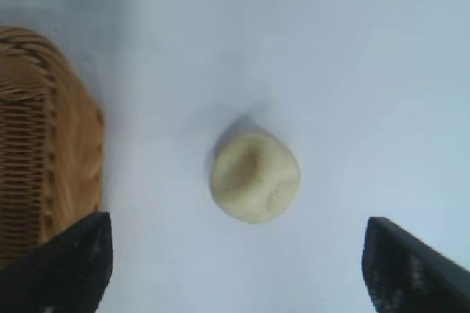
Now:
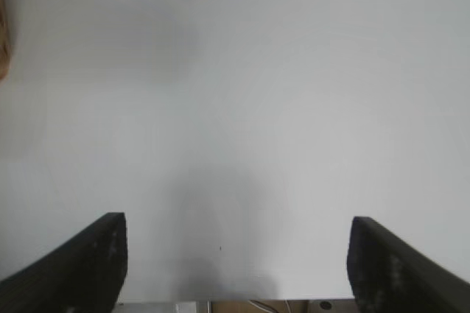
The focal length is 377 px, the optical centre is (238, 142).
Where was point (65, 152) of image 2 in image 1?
out of view
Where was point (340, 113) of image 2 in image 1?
out of view
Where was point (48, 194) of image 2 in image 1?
out of view
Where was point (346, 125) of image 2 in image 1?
out of view
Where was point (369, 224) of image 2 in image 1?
on the gripper
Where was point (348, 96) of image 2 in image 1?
out of view
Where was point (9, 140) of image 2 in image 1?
out of view
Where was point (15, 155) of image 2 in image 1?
out of view
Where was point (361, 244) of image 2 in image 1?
on the gripper
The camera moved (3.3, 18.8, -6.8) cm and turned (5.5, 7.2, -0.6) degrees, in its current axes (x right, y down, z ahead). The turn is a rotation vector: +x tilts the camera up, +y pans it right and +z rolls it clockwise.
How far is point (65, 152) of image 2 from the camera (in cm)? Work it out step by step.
In image 1: out of view, so can't triangulate
Depth ≈ 29.7 cm
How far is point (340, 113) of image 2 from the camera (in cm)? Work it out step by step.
In image 1: out of view, so can't triangulate
Depth ≈ 29.6 cm
